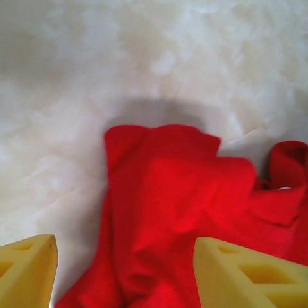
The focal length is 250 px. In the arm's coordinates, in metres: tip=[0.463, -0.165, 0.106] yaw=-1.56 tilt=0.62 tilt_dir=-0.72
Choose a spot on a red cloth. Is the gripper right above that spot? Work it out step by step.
Red cloth: pixel (180, 199)
Going straight down, the gripper lands at: (69, 204)
Offset right in the picture ≈ 0.057 m
Offset up in the picture ≈ 0.007 m
Picture right, in the arm's axes = (cos(yaw), sin(yaw)) = (cos(-1.56), sin(-1.56)) = (0.011, -1.000)
Picture up, in the arm's axes = (-sin(yaw), cos(yaw)) = (1.000, 0.011)
Move = offset right · picture right + offset up · picture up = 0.057 · (0.011, -1.000) + 0.007 · (1.000, 0.011) = (0.008, -0.057) m
New position = tip + move = (0.463, -0.165) + (0.008, -0.057) = (0.471, -0.222) m
Distance to move = √(0.008² + (-0.057)²) = 0.058 m
Lined up (within 0.02 m)? 0.058 ≥ 0.02, so no
